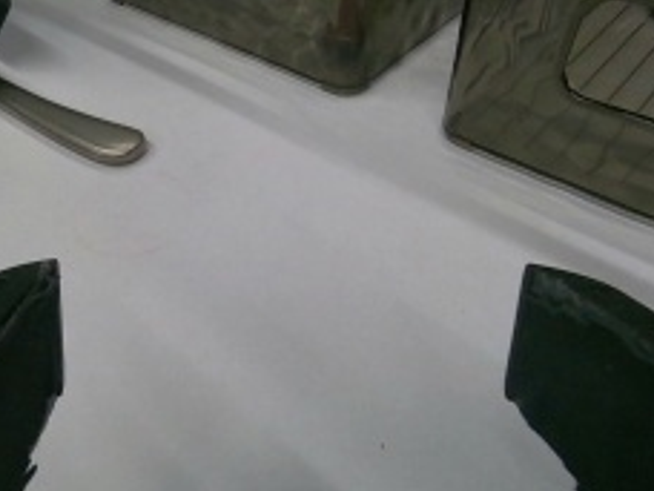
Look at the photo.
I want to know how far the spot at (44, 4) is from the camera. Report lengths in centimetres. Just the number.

29.3

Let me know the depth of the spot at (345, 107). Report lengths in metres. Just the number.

0.235

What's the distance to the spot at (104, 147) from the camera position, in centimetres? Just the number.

21.2

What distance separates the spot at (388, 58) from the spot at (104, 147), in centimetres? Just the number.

11.3

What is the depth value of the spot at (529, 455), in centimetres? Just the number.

14.6

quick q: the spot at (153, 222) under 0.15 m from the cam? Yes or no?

No

